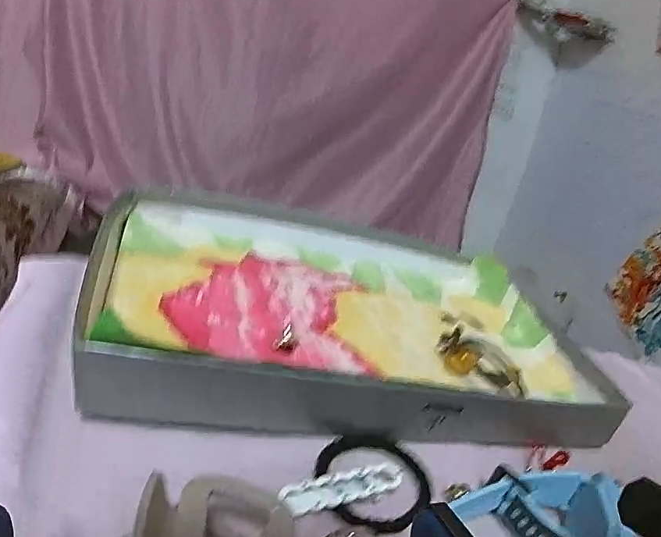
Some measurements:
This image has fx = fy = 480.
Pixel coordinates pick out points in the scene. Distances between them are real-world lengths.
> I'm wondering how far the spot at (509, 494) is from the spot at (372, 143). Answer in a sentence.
As the crow flies, the spot at (372, 143) to the spot at (509, 494) is 127 centimeters.
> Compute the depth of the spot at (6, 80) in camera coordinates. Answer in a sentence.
The z-distance from the camera to the spot at (6, 80) is 102 centimeters.
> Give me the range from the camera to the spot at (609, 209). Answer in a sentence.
The spot at (609, 209) has a depth from the camera of 122 centimeters.
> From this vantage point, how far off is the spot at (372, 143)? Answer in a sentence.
The distance between the lens and the spot at (372, 143) is 137 centimeters.
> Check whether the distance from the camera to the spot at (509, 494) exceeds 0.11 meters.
Yes.
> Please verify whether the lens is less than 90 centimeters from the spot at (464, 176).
No.
